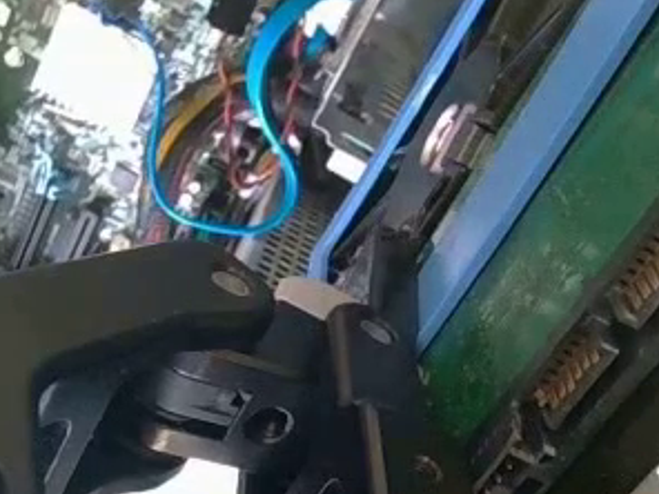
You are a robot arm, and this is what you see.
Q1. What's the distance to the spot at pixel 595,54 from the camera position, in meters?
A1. 0.119 meters

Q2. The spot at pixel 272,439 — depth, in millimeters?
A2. 109 millimeters

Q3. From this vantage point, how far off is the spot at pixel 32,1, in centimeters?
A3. 39.8 centimeters

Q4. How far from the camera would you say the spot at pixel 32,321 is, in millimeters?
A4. 88 millimeters

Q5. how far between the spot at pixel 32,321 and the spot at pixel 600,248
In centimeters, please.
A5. 6.3 centimeters

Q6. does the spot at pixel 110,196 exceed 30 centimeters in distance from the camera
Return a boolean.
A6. true

